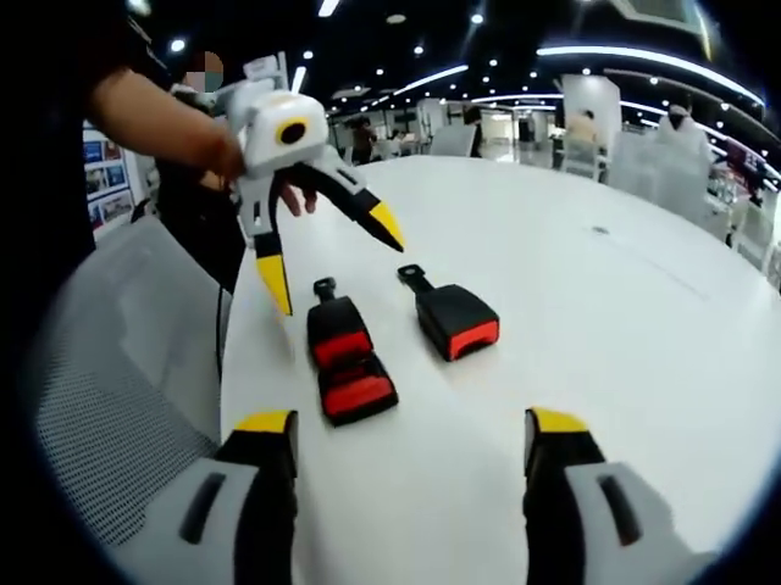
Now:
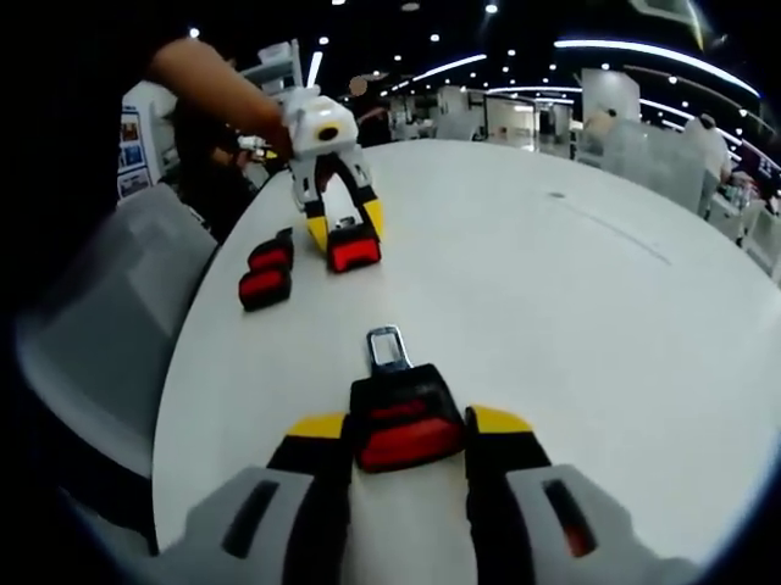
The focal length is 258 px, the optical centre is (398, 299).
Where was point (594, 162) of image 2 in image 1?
[584, 171]
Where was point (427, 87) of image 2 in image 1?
[407, 100]
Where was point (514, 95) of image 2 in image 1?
[493, 105]
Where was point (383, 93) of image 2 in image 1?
[363, 108]
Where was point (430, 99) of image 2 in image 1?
[409, 113]
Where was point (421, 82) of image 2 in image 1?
[401, 96]
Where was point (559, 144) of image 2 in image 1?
[538, 151]
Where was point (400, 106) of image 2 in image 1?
[380, 121]
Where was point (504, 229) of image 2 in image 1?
[582, 282]
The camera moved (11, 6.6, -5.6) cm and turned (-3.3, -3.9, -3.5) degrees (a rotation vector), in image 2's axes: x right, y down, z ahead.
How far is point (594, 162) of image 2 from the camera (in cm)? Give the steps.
Same point in image 1: (584, 171)
Lens distortion: too large to triangulate
Depth by eye ≈ 179.4 cm
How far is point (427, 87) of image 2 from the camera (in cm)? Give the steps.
Same point in image 1: (407, 100)
Lens distortion: too large to triangulate
Depth by eye ≈ 438.3 cm
